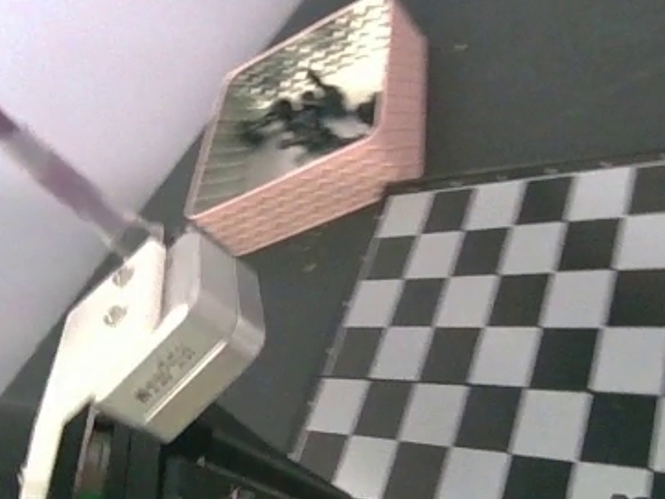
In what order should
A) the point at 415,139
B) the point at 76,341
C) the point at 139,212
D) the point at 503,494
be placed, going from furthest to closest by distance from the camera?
the point at 139,212, the point at 415,139, the point at 503,494, the point at 76,341

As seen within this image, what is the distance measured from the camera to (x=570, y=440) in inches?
11.72

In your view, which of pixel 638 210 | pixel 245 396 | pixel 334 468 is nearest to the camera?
pixel 638 210

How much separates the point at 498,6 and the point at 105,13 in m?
0.391

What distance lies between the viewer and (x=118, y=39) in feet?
2.445

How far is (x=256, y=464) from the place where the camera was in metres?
0.240

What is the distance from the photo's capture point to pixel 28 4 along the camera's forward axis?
0.692 meters

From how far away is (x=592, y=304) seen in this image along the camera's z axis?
1.083 ft

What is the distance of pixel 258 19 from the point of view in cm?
83.0

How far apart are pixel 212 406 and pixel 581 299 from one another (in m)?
0.186

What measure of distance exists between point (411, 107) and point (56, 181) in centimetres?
35.2

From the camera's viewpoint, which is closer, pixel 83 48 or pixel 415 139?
pixel 415 139

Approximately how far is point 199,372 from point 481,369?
20.0cm

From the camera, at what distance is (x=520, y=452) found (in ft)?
1.014

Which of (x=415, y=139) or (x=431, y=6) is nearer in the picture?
(x=415, y=139)

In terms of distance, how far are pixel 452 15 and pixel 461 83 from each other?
94 mm

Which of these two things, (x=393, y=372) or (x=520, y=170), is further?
(x=520, y=170)

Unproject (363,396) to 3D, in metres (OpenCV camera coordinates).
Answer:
(0.017, 0.079, 0.385)

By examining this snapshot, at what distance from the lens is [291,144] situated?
0.594 meters

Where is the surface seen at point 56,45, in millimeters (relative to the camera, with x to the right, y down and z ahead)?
(-256, -190, 713)

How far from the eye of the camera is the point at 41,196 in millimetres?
731

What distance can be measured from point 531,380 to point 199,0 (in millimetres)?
605

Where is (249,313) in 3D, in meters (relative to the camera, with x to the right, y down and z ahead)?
(-0.020, 0.016, 0.185)
